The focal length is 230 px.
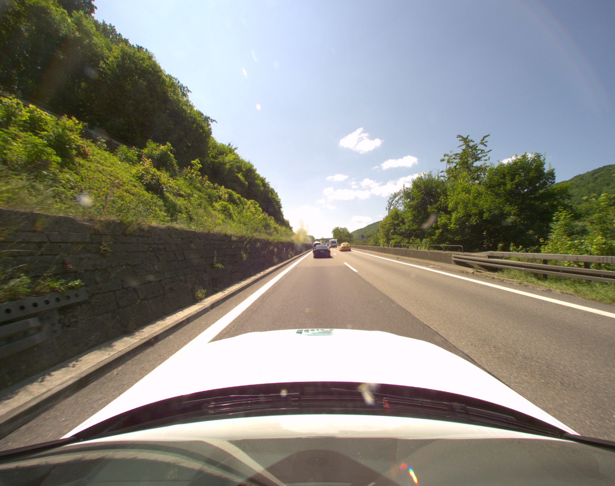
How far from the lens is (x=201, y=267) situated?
6.52 m

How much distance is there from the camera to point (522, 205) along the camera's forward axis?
17.8m

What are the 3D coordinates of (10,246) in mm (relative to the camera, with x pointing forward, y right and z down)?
(2688, -3519, 62)

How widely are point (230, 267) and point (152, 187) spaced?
450cm

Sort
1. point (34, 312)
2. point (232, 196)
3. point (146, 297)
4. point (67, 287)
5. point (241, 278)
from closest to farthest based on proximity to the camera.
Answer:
point (34, 312), point (67, 287), point (146, 297), point (241, 278), point (232, 196)

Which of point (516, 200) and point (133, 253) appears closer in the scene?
point (133, 253)

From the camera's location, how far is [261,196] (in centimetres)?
6482

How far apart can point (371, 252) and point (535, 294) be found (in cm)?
2539

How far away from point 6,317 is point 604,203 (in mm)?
17031

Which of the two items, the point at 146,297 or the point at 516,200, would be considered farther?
the point at 516,200

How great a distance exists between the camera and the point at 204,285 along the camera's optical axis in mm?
6502

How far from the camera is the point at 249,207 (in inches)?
1066

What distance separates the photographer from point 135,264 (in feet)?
14.5

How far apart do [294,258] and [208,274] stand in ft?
58.7

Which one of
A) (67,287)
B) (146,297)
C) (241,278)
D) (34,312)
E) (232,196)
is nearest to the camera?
(34,312)

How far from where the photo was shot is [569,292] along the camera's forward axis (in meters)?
6.45

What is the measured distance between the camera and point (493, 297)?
624cm

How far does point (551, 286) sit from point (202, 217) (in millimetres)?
14163

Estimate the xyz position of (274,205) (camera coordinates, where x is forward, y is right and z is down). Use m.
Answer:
(74.15, -12.13, -11.57)

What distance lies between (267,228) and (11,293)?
75.3 feet

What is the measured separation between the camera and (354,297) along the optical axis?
246 inches

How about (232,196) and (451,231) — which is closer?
(451,231)

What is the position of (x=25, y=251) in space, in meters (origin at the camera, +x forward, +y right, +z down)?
(2.84, -3.53, 0.12)
